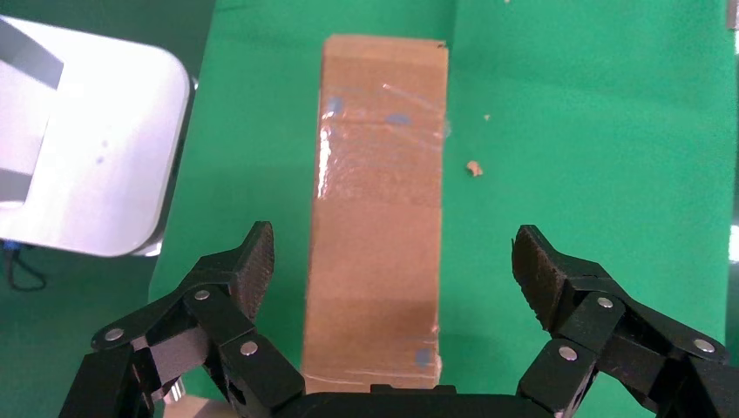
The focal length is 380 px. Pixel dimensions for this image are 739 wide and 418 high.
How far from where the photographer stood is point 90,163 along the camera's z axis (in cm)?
45.6

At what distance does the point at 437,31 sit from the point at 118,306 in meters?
0.500

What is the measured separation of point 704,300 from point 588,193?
164mm

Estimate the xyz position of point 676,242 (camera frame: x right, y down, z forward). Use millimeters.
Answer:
(330, 32, 408)

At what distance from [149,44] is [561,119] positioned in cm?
51.7

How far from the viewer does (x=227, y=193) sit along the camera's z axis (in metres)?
0.423

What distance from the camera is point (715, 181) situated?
1.366 ft

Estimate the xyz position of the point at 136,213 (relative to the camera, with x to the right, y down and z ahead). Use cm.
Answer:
(-28.0, 0.1, 44.8)

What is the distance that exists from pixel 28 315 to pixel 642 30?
0.805m

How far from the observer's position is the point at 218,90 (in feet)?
1.453

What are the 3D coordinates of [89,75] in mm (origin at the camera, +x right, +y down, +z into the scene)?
(-353, -172, 470)

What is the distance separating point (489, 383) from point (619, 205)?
0.240 meters

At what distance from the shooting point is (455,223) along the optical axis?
41.3cm

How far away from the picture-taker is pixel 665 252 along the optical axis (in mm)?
407

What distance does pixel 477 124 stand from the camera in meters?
0.430

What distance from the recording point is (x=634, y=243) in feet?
1.341

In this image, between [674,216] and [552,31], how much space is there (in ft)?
0.815

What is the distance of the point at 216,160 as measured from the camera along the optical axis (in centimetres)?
43.0
